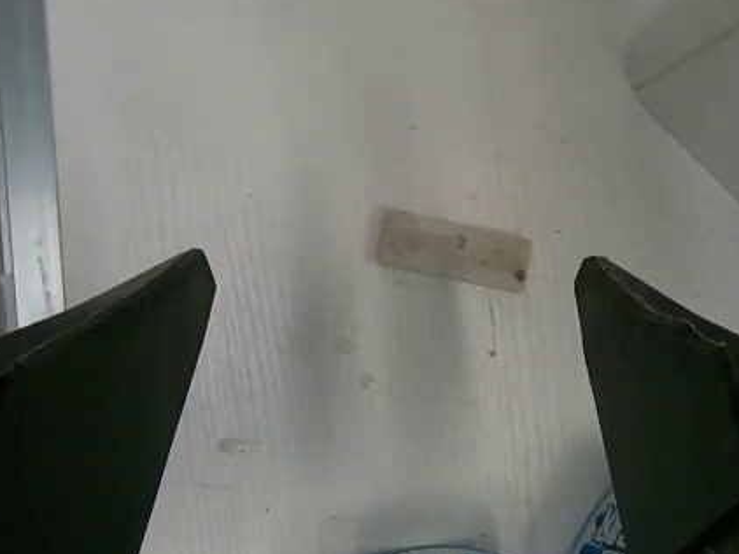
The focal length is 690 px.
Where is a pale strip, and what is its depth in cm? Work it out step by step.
Position in the image: (452, 249)
Opposite edges: (377, 234), (530, 266)
Size in the image = √((530 - 377)² + (266 - 234)²) = 156 px
Physical size ≈ 5.9 cm
Distance = focal length × physical size / size in the image = 690 × 5.9 / 156 = 26.1 cm
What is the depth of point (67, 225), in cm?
25.1
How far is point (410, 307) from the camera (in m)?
0.256
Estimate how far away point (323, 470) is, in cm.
24.9
